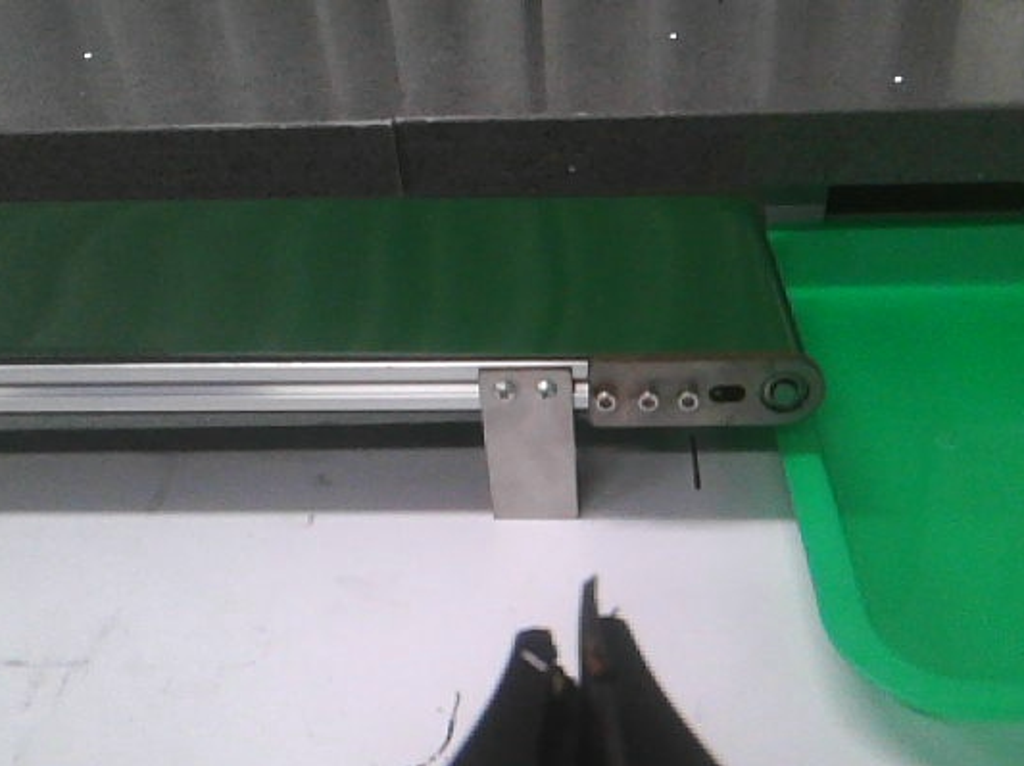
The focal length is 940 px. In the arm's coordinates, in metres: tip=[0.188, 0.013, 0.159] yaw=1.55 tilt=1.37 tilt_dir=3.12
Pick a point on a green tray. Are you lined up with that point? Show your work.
Green tray: pixel (982, 469)
Going straight down, the gripper lands: below the image
Error right in the image ≈ 0.159 m
Error up in the image ≈ 0.234 m
Image right, in the arm's axes = (cos(yaw), sin(yaw)) = (cos(1.55), sin(1.55)) = (0.021, 1.000)
Image up, in the arm's axes = (-sin(yaw), cos(yaw)) = (-1.000, 0.021)
Move = error right × image right + error up × image up = 0.159 × (0.021, 1.000) + 0.234 × (-1.000, 0.021) = (-0.231, 0.164) m
New position = tip + move = (0.188, 0.013) + (-0.231, 0.164) = (-0.043, 0.177) m
Distance to move = √((-0.231)² + 0.164²) = 0.283 m
Lined up (within 0.02 m)? 0.283 ≥ 0.02, so no
